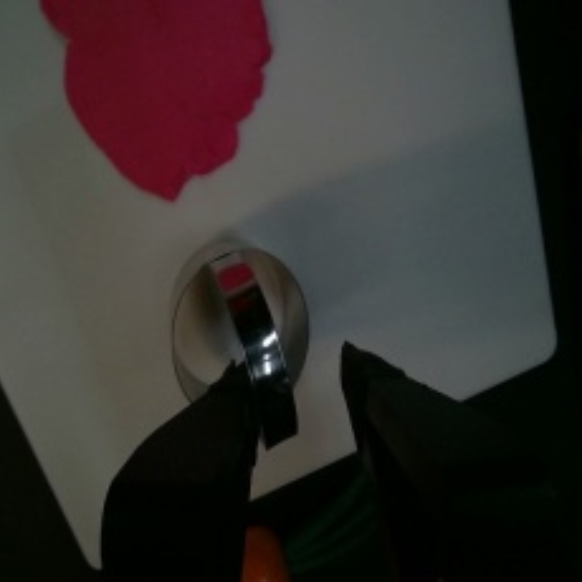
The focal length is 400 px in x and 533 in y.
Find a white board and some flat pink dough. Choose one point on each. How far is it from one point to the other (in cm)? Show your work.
White board: pixel (439, 180), depth: about 17.9 cm
Flat pink dough: pixel (175, 89), depth: about 16.4 cm
Gap in the image plane: about 11.8 cm
Depth gap = 17.9 - 16.4 = 1.5 cm
Distance = sqrt(gap in the image plane^2 + depth gap^2) = sqrt(11.8^2 + 1.5^2) = 11.9 cm
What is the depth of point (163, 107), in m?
0.166
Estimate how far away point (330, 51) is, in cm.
16.5
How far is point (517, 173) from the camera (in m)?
0.181
